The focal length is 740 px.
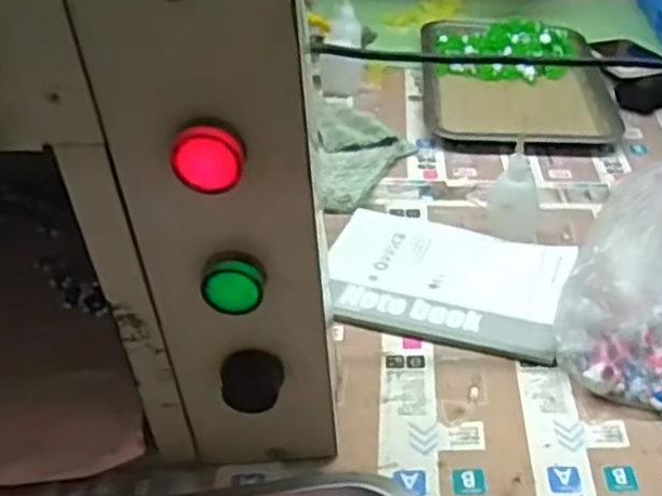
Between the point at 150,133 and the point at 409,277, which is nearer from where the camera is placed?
the point at 150,133

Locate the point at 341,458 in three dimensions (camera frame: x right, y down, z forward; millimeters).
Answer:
(8, 129, 452)

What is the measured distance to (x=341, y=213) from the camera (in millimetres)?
666

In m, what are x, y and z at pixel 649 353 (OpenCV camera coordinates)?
(0.218, 0.071, 0.474)

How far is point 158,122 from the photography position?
13.17 inches

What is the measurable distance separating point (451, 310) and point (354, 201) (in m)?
0.162

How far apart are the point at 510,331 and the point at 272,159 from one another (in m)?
0.259

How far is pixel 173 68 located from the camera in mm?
321

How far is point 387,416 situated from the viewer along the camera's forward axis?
479mm

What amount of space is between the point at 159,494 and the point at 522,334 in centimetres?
26.0

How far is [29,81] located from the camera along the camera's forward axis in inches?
12.76

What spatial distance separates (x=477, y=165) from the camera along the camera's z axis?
0.725 meters

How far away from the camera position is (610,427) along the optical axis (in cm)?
45.6

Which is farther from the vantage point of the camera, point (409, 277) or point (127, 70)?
point (409, 277)

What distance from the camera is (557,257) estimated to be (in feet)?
1.961

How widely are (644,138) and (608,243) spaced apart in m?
0.317

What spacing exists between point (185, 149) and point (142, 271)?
80mm

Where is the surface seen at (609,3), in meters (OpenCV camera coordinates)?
(0.390, -0.340, 1.019)

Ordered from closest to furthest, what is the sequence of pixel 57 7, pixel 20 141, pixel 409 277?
pixel 57 7, pixel 20 141, pixel 409 277

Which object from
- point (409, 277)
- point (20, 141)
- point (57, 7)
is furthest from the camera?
point (409, 277)

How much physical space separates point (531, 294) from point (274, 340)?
0.248m

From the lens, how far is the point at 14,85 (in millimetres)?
326
